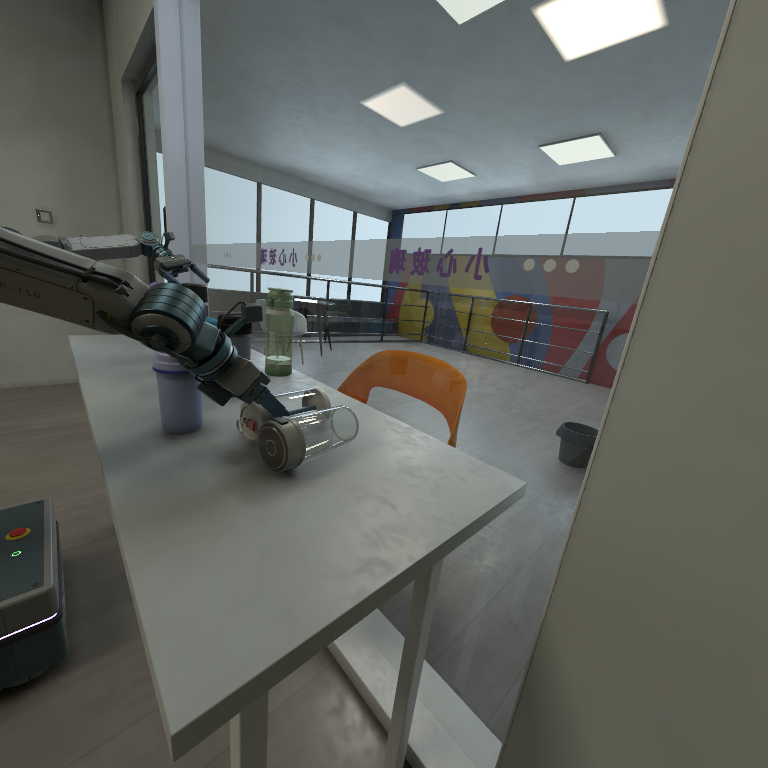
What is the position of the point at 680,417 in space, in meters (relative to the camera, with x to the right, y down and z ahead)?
(0.315, 0.036, 0.359)

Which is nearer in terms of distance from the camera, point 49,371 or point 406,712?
point 406,712

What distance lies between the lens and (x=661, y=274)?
357 mm

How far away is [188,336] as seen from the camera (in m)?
0.410

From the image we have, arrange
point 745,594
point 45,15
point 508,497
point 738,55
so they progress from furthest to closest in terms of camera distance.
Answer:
point 45,15 → point 508,497 → point 745,594 → point 738,55

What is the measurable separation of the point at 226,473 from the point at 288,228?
653.2 cm

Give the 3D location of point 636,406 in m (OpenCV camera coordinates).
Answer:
(0.288, 0.026, 0.386)

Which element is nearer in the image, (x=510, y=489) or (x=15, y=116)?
(x=510, y=489)

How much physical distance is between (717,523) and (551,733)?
42.1 cm

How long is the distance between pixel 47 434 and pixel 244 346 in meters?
2.072

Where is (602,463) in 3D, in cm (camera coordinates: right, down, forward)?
(26.9, 9.8, 41.7)

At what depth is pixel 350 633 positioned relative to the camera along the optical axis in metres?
0.986

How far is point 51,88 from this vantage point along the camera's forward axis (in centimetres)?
228.0

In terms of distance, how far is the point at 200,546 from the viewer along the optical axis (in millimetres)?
346

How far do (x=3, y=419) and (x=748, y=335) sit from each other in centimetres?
319.7

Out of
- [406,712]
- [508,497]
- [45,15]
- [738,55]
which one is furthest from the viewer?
[45,15]

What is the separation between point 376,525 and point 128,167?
10.022ft

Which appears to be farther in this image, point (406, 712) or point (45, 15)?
point (45, 15)

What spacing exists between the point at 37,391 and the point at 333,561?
3.344 meters

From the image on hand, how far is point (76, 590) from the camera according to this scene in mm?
1071

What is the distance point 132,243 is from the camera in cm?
117.8

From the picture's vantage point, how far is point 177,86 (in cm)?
158.9

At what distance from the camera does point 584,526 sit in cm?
44.0
